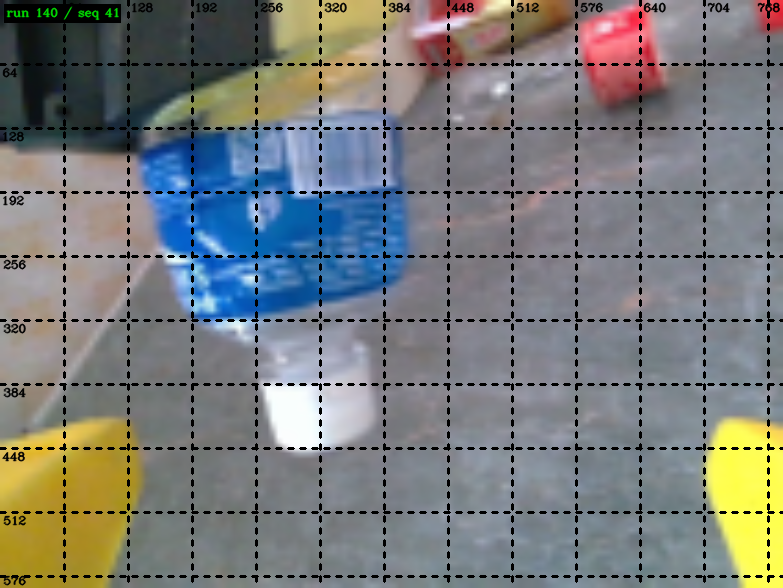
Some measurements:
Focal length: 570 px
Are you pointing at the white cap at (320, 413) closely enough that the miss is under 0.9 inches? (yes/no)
no
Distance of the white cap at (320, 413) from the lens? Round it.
6 inches
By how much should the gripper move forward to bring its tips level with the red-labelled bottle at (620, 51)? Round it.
13 inches
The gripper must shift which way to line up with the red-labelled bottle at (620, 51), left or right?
right
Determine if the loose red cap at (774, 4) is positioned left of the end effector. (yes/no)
no
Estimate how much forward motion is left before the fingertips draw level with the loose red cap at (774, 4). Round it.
12 inches
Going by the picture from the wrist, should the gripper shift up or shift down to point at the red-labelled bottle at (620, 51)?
up
